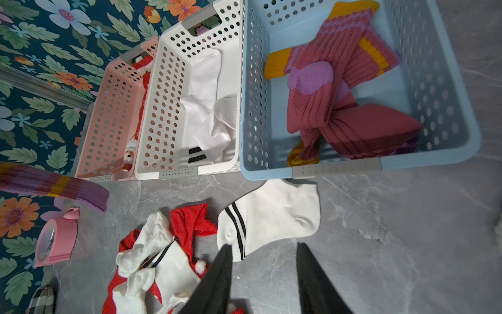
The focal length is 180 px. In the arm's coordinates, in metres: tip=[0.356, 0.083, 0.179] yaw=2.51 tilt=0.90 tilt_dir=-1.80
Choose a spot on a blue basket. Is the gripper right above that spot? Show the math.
Blue basket: at (467, 136)
Going straight down, the gripper lands at: (314, 233)
Offset right in the image: about 0.137 m
Offset up in the image: about 0.073 m
Image right, in the arm's axes = (cos(yaw), sin(yaw)) = (cos(2.51), sin(2.51)) = (-0.807, 0.590)
Image up, in the arm's axes = (-sin(yaw), cos(yaw)) = (-0.590, -0.807)
Move = offset right * image right + offset up * image up = 0.137 * (-0.807, 0.590) + 0.073 * (-0.590, -0.807) = (-0.154, 0.022) m
Target = tip + move = (0.356, 0.083) + (-0.154, 0.022) = (0.202, 0.105) m
Length of the move = sqrt((-0.154)^2 + 0.022^2) = 0.156 m
Lined up (within 0.02 m)? 0.156 >= 0.02, so no
